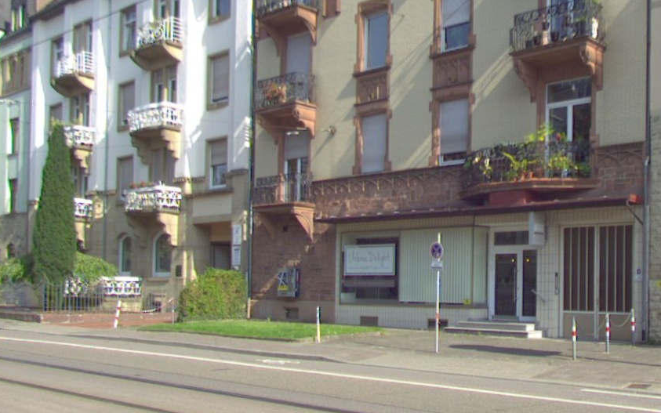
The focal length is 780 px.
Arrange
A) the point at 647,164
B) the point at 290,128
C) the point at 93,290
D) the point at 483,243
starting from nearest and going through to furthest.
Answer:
the point at 647,164
the point at 483,243
the point at 290,128
the point at 93,290

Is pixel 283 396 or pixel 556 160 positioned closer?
pixel 283 396

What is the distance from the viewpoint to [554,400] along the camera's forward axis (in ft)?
35.5

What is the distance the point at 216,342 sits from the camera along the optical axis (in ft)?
71.7

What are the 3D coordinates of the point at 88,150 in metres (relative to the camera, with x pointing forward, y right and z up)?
(40.42, -11.67, 2.60)

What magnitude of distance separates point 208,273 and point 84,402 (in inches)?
952

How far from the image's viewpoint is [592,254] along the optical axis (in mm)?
20470

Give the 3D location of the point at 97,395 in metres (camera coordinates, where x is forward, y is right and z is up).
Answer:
(10.64, -3.04, -2.44)

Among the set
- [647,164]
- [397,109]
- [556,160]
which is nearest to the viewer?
[647,164]

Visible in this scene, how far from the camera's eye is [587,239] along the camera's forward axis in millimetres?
20736

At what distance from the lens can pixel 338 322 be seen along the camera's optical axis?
27089 millimetres

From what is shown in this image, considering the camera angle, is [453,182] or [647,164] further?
[453,182]

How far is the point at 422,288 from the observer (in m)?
24.5

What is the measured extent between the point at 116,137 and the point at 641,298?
27804mm

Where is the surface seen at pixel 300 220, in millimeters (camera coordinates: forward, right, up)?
(28273, -997, -511)

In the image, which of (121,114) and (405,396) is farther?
(121,114)

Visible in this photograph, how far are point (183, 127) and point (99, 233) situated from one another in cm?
858

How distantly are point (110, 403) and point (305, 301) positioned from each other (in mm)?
18519

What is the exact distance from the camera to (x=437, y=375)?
1516 cm

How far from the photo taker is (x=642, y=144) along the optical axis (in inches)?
768

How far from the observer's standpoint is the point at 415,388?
1221cm

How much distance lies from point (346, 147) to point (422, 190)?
381 cm

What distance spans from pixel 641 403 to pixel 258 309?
20.8 meters
